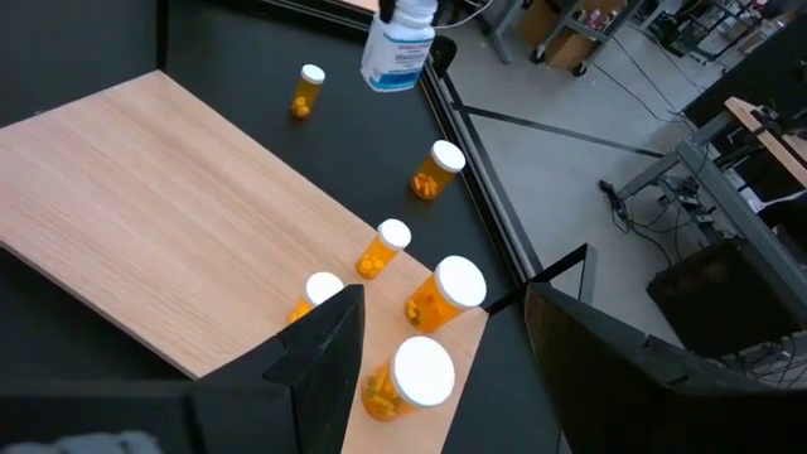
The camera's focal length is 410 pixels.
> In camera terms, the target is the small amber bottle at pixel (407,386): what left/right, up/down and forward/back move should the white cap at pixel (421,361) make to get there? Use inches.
0.4 inches to the left, then 0.4 inches down, then 0.5 inches back
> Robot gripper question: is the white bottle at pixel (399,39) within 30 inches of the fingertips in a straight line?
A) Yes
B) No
A
